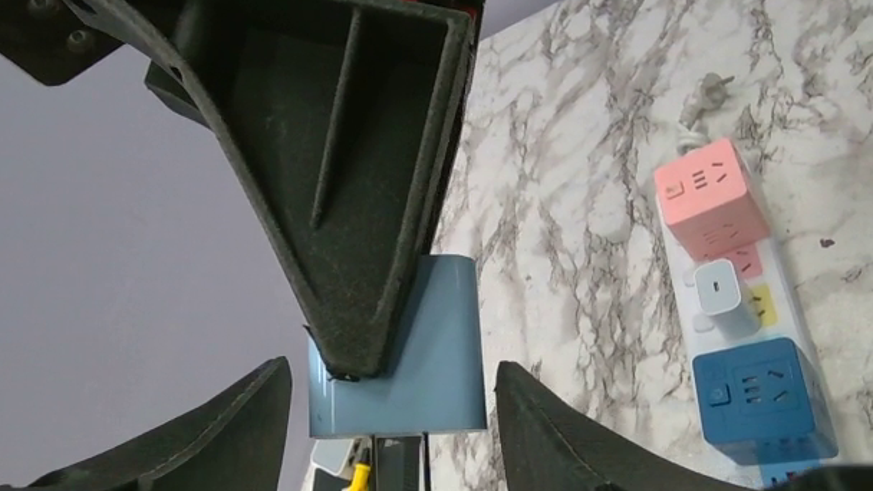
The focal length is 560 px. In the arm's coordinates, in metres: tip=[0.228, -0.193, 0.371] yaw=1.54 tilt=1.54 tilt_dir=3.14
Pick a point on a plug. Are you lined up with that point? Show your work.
Plug: at (708, 204)
Going straight down, the gripper lands at: (392, 375)
Error right in the picture: about 0.052 m
Error up in the picture: about 0.229 m
Picture right, in the arm's axes = (cos(yaw), sin(yaw)) = (cos(1.54), sin(1.54)) = (0.031, 1.000)
Picture up, in the arm's axes = (-sin(yaw), cos(yaw)) = (-1.000, 0.031)
Move = error right * picture right + error up * picture up = 0.052 * (0.031, 1.000) + 0.229 * (-1.000, 0.031) = (-0.227, 0.059) m
New position = tip + move = (0.228, -0.193) + (-0.227, 0.059) = (0.001, -0.134) m
Distance to move = sqrt((-0.227)^2 + 0.059^2) = 0.235 m
Lined up (within 0.02 m)? 0.235 >= 0.02, so no
